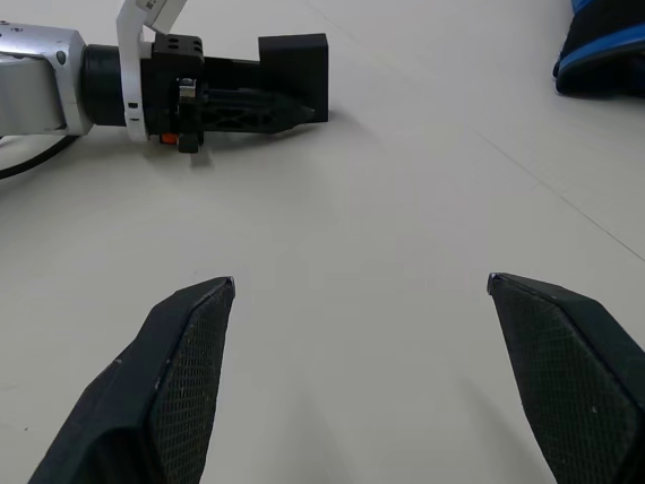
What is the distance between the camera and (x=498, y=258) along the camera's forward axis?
232 millimetres

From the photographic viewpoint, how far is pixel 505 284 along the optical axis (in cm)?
9.9

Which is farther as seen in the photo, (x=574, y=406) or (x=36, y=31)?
(x=36, y=31)

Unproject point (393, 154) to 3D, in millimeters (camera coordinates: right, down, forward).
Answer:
(47, -58, 295)

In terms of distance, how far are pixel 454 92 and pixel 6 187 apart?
323 millimetres

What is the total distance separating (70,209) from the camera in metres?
0.266

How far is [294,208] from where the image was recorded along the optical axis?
0.261m

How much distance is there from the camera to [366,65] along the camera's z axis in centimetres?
38.2

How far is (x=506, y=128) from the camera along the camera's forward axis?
316 millimetres

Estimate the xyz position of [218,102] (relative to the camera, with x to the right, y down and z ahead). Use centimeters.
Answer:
(-6.3, -8.5, 27.2)

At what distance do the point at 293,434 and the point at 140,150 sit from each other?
22.4cm

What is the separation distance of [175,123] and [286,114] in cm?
6.9

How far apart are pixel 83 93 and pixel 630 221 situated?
0.327m

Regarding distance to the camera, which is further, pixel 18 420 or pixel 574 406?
pixel 18 420

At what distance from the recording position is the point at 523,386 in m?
0.089

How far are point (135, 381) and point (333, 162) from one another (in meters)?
0.241

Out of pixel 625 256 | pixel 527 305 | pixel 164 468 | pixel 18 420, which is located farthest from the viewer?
pixel 625 256

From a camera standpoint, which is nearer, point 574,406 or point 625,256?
point 574,406

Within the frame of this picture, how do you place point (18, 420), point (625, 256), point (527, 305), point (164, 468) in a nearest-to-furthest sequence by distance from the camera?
point (164, 468) < point (527, 305) < point (18, 420) < point (625, 256)

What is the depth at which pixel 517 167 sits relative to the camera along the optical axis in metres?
0.285

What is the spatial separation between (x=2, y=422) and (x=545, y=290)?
204mm

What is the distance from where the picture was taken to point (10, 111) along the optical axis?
0.250m

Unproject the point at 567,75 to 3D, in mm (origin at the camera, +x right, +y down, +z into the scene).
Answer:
(185, -126, 337)
